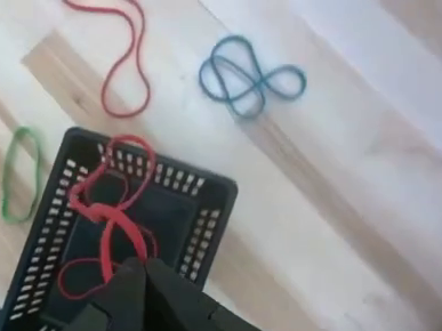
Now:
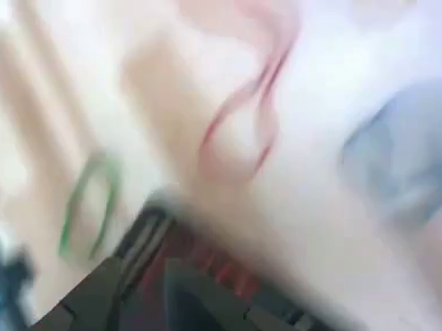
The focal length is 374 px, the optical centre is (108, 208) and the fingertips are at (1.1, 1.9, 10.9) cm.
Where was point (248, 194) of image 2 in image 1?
[143, 128]
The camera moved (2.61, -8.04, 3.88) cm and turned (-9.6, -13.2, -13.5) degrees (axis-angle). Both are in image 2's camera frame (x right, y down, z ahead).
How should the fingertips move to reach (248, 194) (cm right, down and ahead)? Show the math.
Same point in image 1: (143, 128)
Lens distortion: small
With the camera's turn undone = (143, 128) rotated by (9.6, 13.2, 13.5) degrees = (265, 76)
Shift in y = 76 - 194 = -118 px
Pixels from centre = 76 - 208 = -132 px
Depth = (focal length * move down - pixels from centre * move ahead) / shift = (374 * (-8.04) - (-132) * 3.88) / (-118) = (-3006.96 - (-512.16)) / (-118) = -2494.8 / (-118) = 21.1 cm
Right of the camera = (x - centre x) * depth / focal length = (248 - 108) * 21.1 / 374 = 7.9 cm
Down from the camera = (y - centre y) * depth / focal length = (194 - 208) * 21.1 / 374 = -0.8 cm
Offset = (right, down, depth) - fingertips = (7.9, -0.8, 21.1) - (1.1, 1.9, 10.9) = (6.8, -2.7, 10.2) cm
If I closed now, would that point be between the fingertips? no
